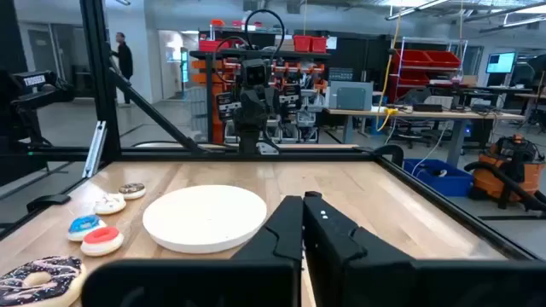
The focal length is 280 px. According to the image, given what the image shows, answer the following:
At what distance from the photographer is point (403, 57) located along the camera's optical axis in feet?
11.957

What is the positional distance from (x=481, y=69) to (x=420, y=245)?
19.093 feet

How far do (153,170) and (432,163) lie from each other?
8.800 feet

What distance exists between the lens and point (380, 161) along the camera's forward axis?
76.8cm

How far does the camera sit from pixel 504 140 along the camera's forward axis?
2.234 metres

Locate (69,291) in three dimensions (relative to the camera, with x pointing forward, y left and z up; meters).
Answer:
(0.281, 0.211, -0.141)

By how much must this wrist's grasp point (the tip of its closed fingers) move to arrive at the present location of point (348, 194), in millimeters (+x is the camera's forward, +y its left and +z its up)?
(467, -144, -65)

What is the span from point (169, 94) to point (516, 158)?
4.715 metres

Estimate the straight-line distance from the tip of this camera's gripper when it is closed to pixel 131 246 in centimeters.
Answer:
36.7

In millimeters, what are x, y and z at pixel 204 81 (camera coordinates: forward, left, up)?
(2471, 629, 657)

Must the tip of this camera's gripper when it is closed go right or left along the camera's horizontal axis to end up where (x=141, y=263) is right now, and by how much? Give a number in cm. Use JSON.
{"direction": "left", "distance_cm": 2.8}

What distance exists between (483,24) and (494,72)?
0.880 meters

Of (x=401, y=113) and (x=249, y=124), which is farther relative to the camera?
(x=401, y=113)

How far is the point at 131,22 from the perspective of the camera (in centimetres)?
440.5

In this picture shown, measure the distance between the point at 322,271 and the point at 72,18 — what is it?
5276 mm

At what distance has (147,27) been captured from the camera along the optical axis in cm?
449.5

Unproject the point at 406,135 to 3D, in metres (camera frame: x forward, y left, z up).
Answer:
(3.851, -1.849, 0.274)

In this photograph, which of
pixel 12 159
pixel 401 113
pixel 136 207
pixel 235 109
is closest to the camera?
pixel 136 207

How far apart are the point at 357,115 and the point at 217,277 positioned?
2.316 m

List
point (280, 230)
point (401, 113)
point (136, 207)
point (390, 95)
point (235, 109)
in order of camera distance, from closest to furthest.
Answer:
point (280, 230) < point (136, 207) < point (235, 109) < point (401, 113) < point (390, 95)

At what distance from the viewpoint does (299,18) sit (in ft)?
14.948

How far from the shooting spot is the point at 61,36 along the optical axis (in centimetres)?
399.2

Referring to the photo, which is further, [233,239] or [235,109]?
[235,109]

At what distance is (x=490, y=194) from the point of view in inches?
90.90

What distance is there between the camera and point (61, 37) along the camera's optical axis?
399.2 centimetres

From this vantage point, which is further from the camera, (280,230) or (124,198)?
(124,198)

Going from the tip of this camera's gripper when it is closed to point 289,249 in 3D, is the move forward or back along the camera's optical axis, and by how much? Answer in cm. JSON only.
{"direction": "back", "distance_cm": 4.7}
